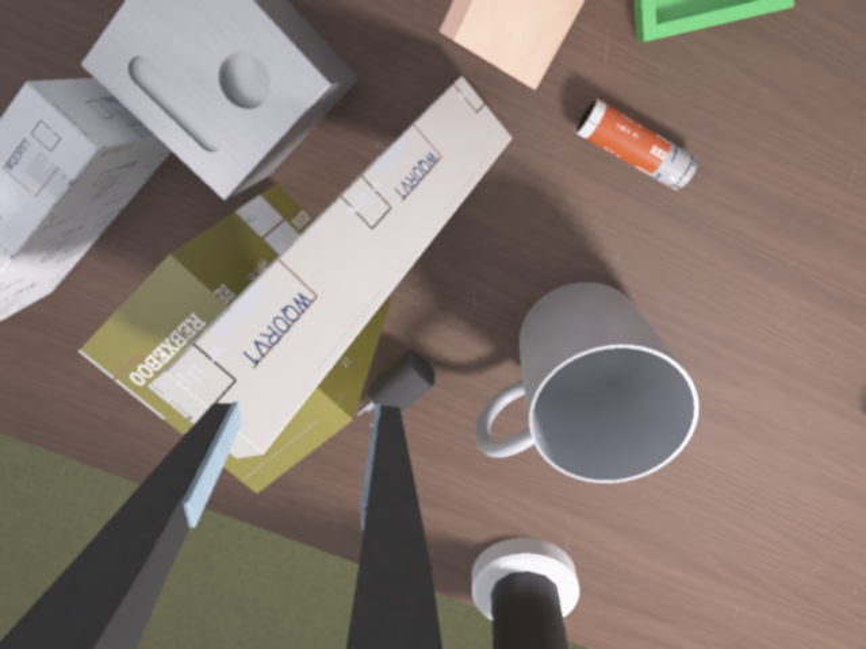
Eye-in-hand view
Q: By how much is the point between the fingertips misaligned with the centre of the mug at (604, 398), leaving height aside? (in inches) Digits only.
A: 6.0
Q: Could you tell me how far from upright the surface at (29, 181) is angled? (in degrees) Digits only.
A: 90
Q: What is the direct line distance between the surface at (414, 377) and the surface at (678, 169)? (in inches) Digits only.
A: 8.2
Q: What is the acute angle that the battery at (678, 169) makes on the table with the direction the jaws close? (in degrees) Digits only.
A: 26
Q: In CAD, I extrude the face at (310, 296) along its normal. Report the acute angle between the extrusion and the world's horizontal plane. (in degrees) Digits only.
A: 35
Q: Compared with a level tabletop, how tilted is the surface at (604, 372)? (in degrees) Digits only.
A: 0
